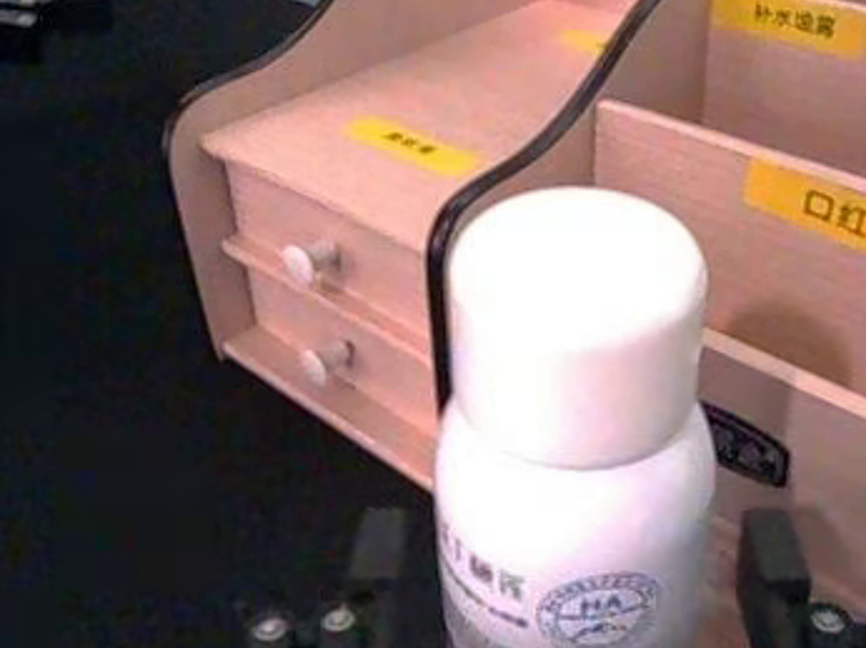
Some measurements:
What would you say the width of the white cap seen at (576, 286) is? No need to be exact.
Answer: Maybe 3 centimeters.
